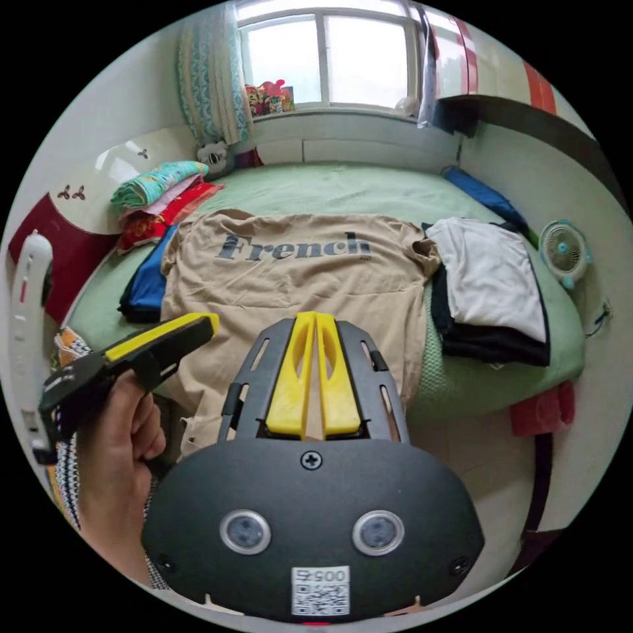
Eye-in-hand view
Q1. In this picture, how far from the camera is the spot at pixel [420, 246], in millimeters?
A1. 411

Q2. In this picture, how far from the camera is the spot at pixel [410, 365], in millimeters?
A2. 286

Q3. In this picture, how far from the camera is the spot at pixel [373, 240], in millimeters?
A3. 476

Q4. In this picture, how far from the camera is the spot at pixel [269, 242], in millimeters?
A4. 499

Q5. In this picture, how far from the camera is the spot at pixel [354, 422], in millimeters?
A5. 60

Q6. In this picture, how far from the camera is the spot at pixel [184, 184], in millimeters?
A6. 742

